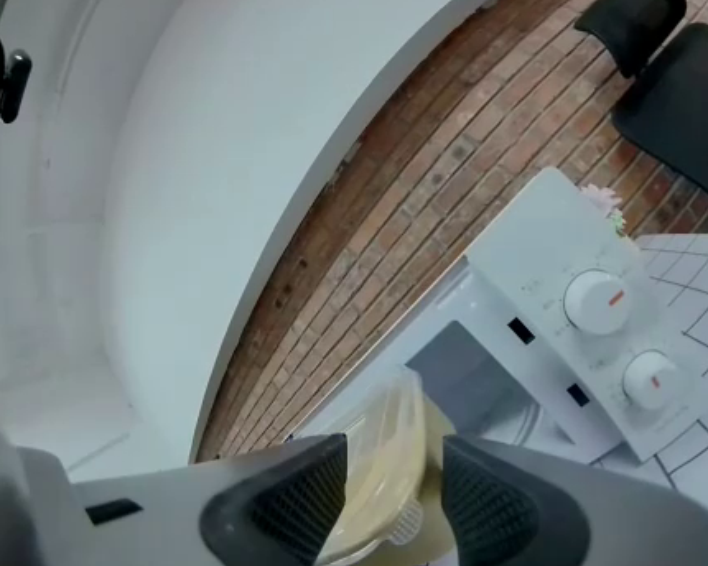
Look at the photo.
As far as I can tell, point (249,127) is 64.5 cm from the camera.
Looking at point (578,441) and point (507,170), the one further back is point (507,170).
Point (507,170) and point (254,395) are 131.5 cm apart.
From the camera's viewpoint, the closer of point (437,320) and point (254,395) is point (437,320).
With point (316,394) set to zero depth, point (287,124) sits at -30.3 cm.
